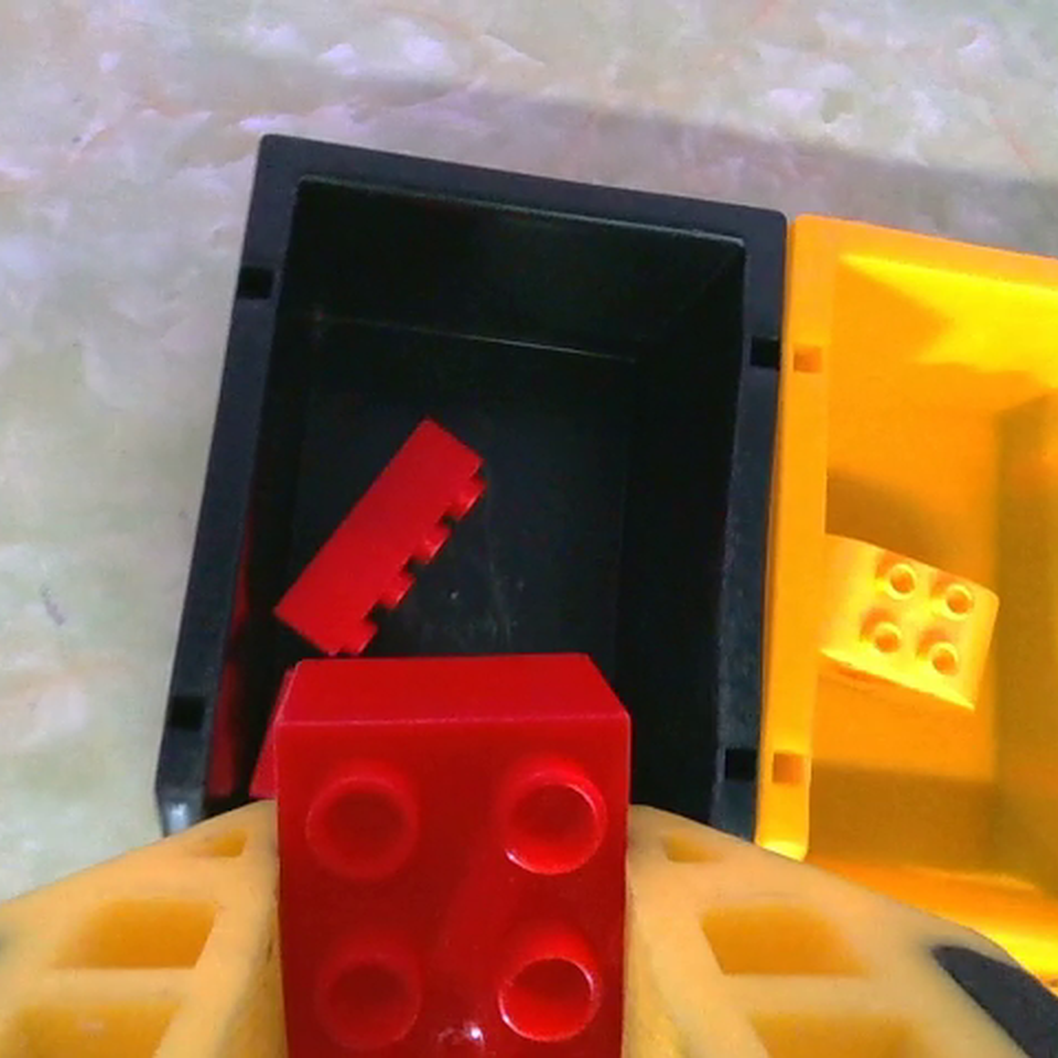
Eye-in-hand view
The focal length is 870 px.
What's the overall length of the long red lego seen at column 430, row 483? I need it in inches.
2.5in
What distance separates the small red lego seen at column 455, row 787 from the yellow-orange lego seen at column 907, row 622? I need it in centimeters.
19.0cm
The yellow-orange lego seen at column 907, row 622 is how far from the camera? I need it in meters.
0.224m
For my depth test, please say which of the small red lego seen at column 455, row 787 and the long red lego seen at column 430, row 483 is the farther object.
the long red lego
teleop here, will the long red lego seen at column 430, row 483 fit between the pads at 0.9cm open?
no
